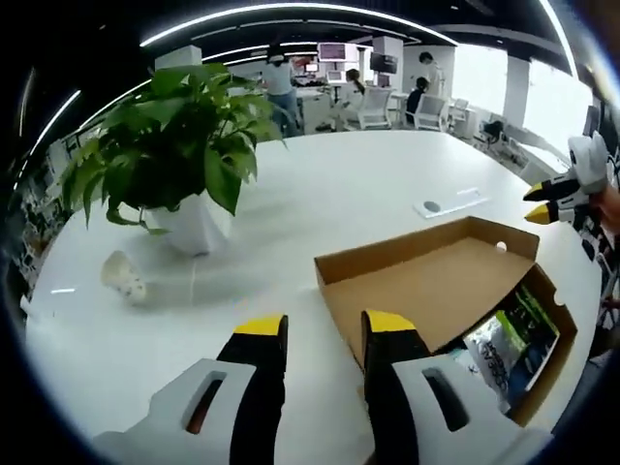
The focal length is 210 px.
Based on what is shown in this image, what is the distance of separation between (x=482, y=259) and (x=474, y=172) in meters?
0.511

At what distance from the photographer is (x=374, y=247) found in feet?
0.851

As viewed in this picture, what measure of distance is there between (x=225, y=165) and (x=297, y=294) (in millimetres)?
191

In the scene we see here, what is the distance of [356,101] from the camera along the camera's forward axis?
2.207 meters

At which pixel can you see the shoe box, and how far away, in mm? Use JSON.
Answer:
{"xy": [441, 281], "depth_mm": 220}

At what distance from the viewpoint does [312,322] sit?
24.1 centimetres

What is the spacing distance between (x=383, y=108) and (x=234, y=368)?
2.835 meters

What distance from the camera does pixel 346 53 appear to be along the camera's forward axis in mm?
2319

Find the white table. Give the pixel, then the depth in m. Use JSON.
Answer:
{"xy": [320, 194], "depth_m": 0.459}

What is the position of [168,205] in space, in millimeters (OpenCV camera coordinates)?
(-193, -26, 212)

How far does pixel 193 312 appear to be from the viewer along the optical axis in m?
0.244

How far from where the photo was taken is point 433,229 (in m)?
0.279

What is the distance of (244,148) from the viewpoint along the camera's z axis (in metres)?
0.256

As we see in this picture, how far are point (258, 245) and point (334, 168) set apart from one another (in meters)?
0.324

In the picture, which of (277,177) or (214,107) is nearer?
(214,107)

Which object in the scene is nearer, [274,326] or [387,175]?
[274,326]

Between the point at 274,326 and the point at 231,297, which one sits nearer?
the point at 274,326

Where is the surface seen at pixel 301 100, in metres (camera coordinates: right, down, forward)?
(-0.237, -1.763, 2.501)

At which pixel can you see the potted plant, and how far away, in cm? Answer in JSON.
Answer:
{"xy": [170, 155], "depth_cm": 18.3}

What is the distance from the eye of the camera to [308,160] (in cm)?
60.8
